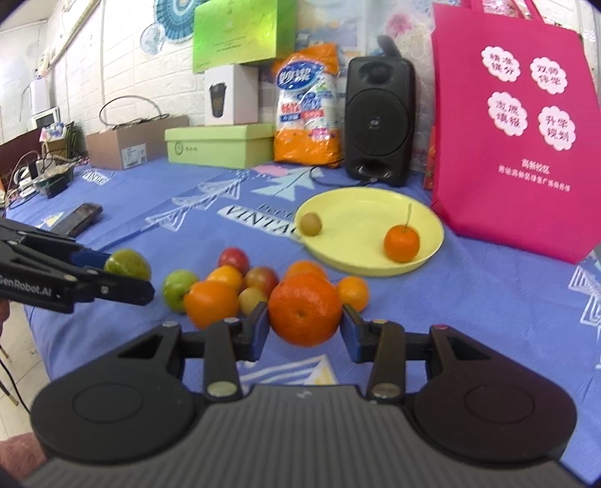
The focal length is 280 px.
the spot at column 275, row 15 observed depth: 446 mm
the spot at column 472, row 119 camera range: 308 mm
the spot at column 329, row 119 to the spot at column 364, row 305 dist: 430 mm
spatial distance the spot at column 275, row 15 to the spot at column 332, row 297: 597 mm
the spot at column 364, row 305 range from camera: 227 mm
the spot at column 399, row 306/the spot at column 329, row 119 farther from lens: the spot at column 329, row 119
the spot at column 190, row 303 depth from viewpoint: 196 mm
